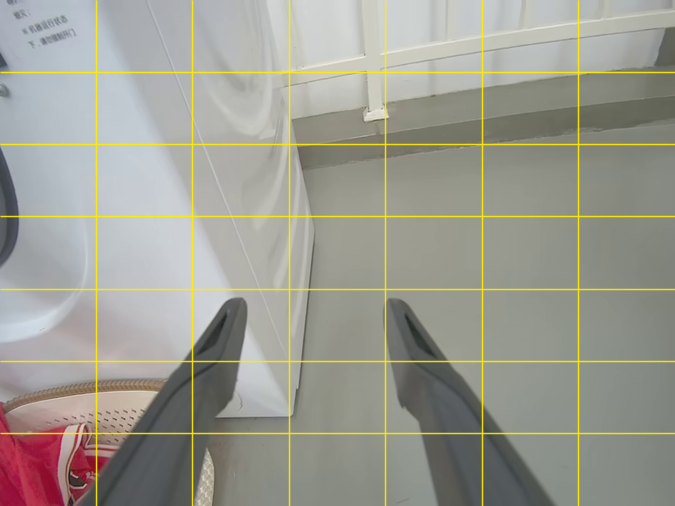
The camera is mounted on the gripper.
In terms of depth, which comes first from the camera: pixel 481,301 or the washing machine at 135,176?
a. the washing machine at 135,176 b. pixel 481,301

a

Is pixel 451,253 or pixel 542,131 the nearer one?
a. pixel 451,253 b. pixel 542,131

a

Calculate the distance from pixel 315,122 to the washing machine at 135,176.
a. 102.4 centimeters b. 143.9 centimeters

a

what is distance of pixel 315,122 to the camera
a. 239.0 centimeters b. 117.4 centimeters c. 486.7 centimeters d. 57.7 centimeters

b

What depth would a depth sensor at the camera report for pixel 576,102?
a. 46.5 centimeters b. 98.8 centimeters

b

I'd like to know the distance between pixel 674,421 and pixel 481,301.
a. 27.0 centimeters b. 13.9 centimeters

a

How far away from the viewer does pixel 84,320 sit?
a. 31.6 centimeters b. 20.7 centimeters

a

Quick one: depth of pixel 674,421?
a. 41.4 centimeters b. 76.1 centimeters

a

